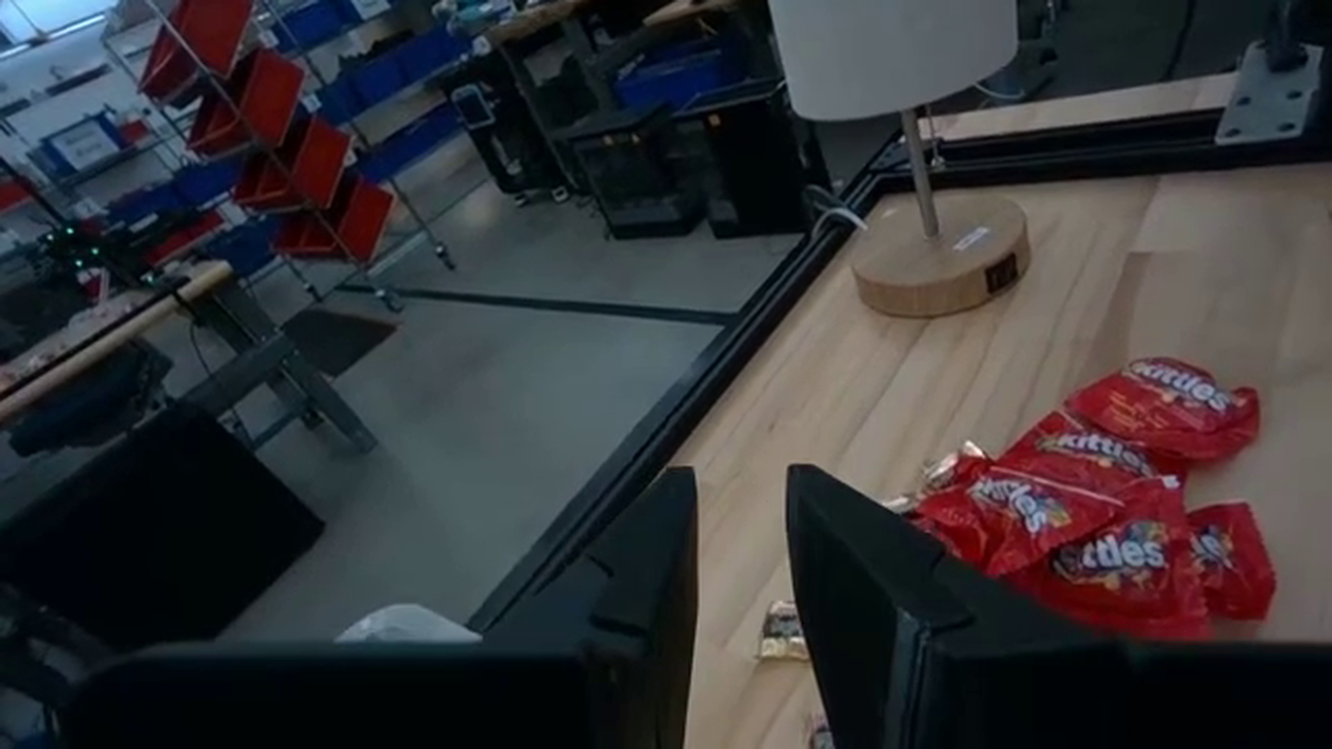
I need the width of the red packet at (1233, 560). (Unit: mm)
30 mm wide.
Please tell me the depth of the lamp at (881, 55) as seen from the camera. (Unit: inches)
Roughly 16.5 in.
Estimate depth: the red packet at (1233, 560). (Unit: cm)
About 28.4 cm.
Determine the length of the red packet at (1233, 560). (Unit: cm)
I'd guess 4.7 cm.
